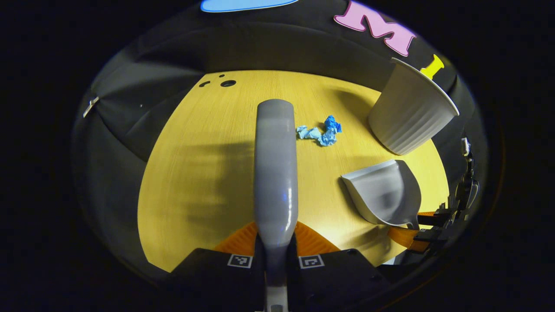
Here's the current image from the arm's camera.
Give me the range from the camera to the pale yellow wood-grain desktop at (208, 173).
a. 22.9 centimeters b. 33.9 centimeters
Answer: a.
Tell me the distance from the camera to point (301, 60).
a. 27.9 centimeters b. 40.4 centimeters c. 19.3 centimeters
Answer: b.
What distance is there between the small broom at (275, 164) and the pale yellow wood-grain desktop at (208, 173)?
a. 34.0 centimeters b. 17.1 centimeters
Answer: b.
Tell me how far into the scene the small broom at (275, 164) sits, measured from the camera.
a. 5.3 centimeters b. 11.5 centimeters
Answer: b.
Which is farther away in this picture, point (323, 98) or point (258, 227)?
a. point (323, 98) b. point (258, 227)
Answer: a.
which is deeper point (306, 126) or point (244, 258)
a. point (244, 258) b. point (306, 126)
Answer: b.
